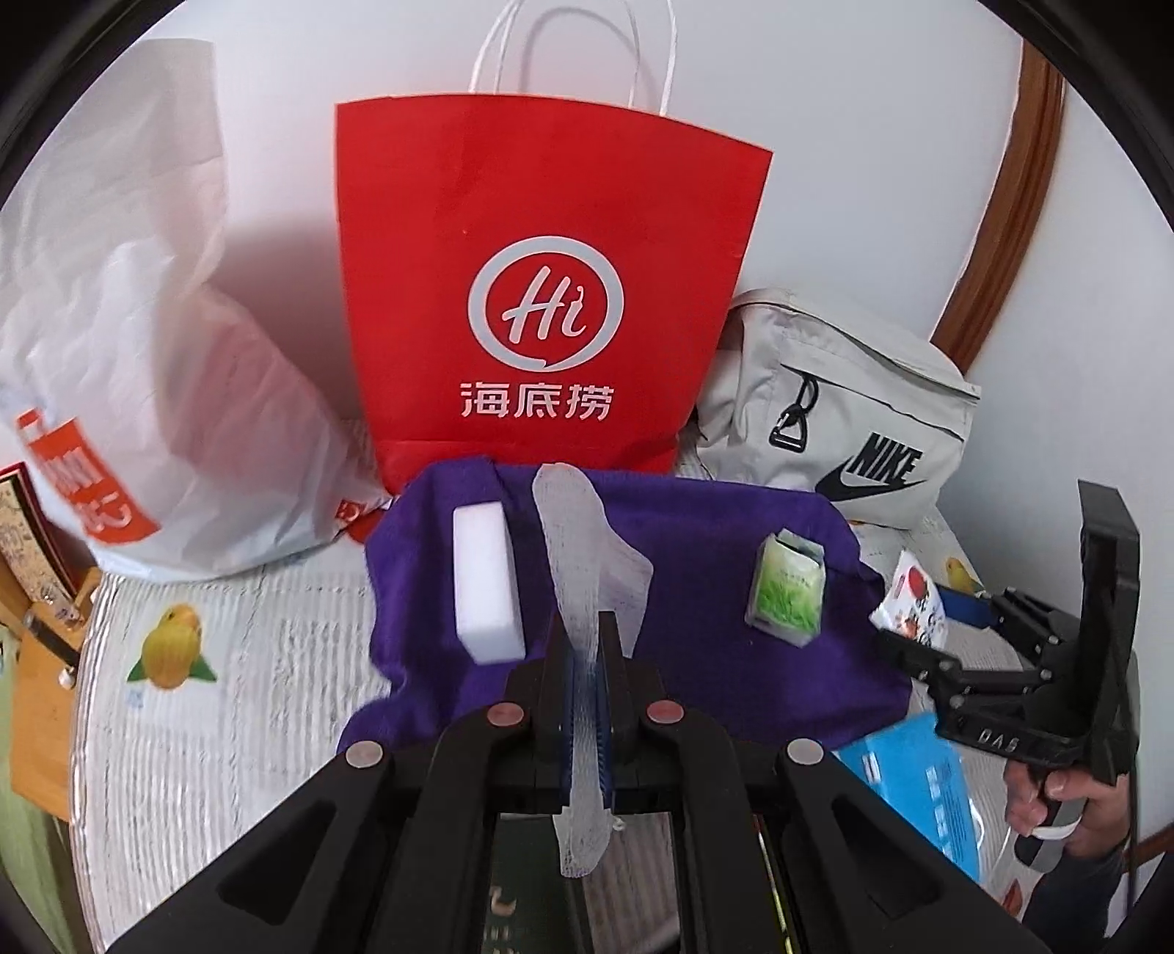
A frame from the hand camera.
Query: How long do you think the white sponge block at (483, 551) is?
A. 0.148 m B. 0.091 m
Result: B
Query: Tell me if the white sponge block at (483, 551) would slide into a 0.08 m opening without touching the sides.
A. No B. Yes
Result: B
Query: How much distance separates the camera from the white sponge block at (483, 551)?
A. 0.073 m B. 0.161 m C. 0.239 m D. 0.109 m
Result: C
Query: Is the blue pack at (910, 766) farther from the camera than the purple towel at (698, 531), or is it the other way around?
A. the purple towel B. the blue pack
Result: A
